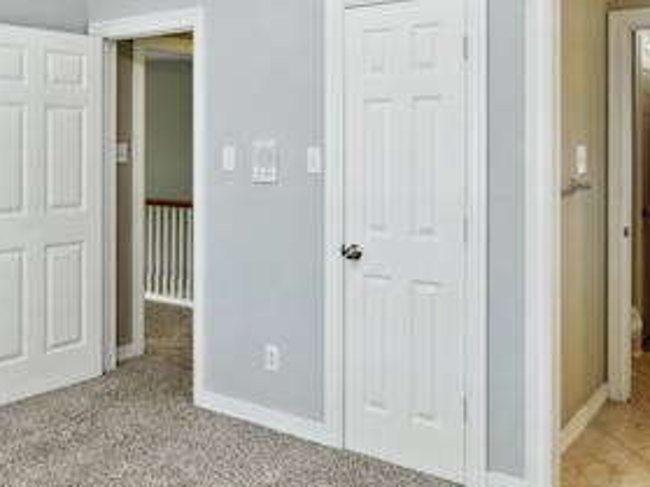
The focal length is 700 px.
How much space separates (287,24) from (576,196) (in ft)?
5.46

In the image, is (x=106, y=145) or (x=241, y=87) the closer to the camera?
(x=241, y=87)

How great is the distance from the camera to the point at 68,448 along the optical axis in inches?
136

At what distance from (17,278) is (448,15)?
8.85 ft

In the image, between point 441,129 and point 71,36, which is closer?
point 441,129

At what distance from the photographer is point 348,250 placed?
3.24 m

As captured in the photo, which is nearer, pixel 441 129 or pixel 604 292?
pixel 441 129

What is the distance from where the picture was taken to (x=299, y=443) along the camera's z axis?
3466mm

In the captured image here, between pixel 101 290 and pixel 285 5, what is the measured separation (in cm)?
219

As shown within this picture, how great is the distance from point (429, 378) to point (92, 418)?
71.8 inches

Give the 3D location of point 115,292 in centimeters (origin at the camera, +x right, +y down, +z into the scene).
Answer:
(-135, 30, 472)

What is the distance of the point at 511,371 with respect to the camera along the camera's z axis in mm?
2855

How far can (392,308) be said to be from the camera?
3.17 metres

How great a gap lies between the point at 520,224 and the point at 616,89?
1.51 meters

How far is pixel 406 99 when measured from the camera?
9.82ft

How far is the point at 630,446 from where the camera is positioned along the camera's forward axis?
3.42 meters

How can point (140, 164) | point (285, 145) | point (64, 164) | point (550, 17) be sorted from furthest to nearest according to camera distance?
point (140, 164) > point (64, 164) > point (285, 145) > point (550, 17)

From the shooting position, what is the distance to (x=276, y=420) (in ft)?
12.0

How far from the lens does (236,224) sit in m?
3.70

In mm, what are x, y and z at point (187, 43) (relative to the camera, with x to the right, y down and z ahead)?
(-1043, -1544, 5277)

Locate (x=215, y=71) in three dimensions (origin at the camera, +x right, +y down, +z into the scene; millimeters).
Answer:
(-573, -920, 3658)

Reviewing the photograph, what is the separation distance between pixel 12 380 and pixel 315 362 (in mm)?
1729

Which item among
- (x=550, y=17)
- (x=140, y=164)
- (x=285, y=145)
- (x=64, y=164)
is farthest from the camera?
(x=140, y=164)
